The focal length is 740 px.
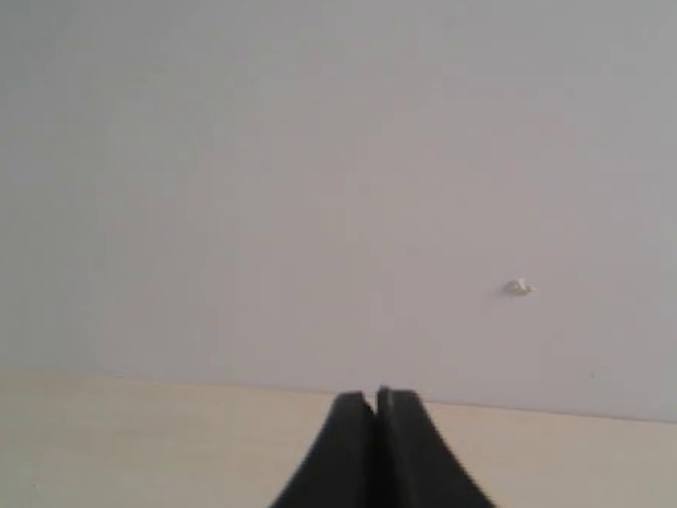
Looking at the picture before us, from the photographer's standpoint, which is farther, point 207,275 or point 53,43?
point 207,275

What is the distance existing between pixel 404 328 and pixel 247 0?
320 mm

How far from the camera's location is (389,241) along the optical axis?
66.5cm

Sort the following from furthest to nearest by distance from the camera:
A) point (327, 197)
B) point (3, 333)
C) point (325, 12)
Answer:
point (3, 333) → point (327, 197) → point (325, 12)

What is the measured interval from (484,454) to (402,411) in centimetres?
57.0

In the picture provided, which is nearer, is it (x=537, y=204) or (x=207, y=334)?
(x=537, y=204)

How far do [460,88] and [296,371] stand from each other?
312mm

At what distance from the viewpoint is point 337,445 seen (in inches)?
3.82

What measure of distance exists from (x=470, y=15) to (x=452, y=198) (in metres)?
0.152

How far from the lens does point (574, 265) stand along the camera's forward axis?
656 millimetres

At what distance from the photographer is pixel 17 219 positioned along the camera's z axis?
69.2cm

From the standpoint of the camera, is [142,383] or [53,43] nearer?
[53,43]

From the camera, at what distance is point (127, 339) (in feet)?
2.404

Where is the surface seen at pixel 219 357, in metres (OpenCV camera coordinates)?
(-0.115, 0.101, 0.730)

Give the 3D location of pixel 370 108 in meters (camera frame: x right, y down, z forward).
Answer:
(0.027, -0.122, 0.618)

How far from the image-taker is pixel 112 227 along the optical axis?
0.686m

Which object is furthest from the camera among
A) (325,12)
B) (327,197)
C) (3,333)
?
(3,333)

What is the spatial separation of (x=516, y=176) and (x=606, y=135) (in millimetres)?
80

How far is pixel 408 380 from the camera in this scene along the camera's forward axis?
72.0 cm

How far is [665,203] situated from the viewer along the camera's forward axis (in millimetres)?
625

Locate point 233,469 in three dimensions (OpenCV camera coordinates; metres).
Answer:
(-0.085, 0.174, 0.609)

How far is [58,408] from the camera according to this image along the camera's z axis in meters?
0.692

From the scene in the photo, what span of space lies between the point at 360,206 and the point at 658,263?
0.267 m
